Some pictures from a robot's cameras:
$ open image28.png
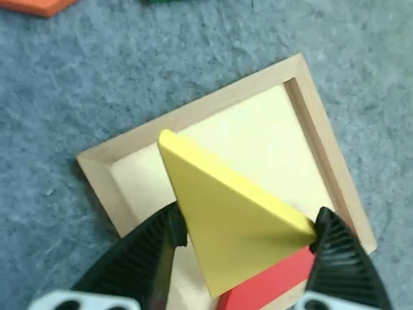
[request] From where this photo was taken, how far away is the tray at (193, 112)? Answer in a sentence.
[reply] The tray at (193, 112) lies at roughly 0.140 m from the camera.
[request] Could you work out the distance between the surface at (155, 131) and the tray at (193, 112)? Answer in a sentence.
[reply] The real-world distance between the surface at (155, 131) and the tray at (193, 112) is approximately 0.021 m.
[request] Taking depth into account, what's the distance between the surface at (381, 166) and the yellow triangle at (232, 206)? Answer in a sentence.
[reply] The surface at (381, 166) and the yellow triangle at (232, 206) are 0.122 m apart.
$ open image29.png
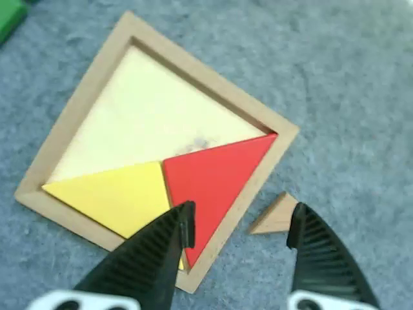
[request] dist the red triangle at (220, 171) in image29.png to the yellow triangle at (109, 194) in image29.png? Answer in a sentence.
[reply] The red triangle at (220, 171) in image29.png and the yellow triangle at (109, 194) in image29.png sit about 0.065 m from each other.
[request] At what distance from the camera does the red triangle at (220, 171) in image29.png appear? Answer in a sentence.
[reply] In camera coordinates, the red triangle at (220, 171) in image29.png has a depth of 0.170 m.
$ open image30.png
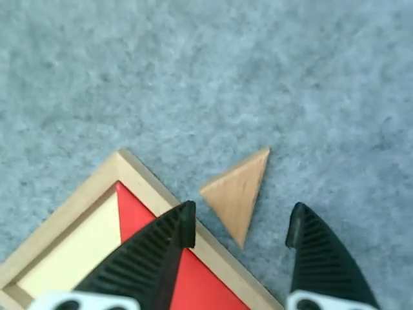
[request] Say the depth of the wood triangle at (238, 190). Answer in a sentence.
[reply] From the look of it, the wood triangle at (238, 190) is 0.123 m from the camera.
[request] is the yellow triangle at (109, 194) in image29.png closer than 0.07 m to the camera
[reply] nope
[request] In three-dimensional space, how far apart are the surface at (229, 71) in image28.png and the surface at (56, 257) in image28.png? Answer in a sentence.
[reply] The distance of the surface at (229, 71) in image28.png from the surface at (56, 257) in image28.png is about 0.120 m.
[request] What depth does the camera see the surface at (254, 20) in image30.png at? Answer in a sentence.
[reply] The camera's distance to the surface at (254, 20) in image30.png comes out to 0.111 m.
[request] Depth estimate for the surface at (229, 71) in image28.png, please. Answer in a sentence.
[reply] The camera depth at the surface at (229, 71) in image28.png is 0.148 m.
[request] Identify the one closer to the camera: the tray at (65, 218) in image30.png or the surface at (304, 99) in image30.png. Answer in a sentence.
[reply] Measured from the camera, the closer of the tray at (65, 218) in image30.png and the surface at (304, 99) in image30.png is the surface at (304, 99) in image30.png.
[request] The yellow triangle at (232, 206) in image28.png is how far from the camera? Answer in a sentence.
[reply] The distance between the lens and the yellow triangle at (232, 206) in image28.png is 0.103 m.
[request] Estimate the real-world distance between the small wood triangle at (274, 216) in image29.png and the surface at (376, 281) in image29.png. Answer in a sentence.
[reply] The 3D distance between the small wood triangle at (274, 216) in image29.png and the surface at (376, 281) in image29.png comes to 0.087 m.
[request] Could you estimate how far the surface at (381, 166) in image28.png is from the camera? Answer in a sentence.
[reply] Looking through the camera, the surface at (381, 166) in image28.png is about 0.178 m away.
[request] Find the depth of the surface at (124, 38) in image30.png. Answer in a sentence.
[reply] The depth of the surface at (124, 38) in image30.png is 0.120 m.
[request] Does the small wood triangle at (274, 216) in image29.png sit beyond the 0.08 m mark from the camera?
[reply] yep
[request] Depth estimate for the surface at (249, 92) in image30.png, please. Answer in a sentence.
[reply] The camera sees the surface at (249, 92) in image30.png at a depth of 0.119 m.
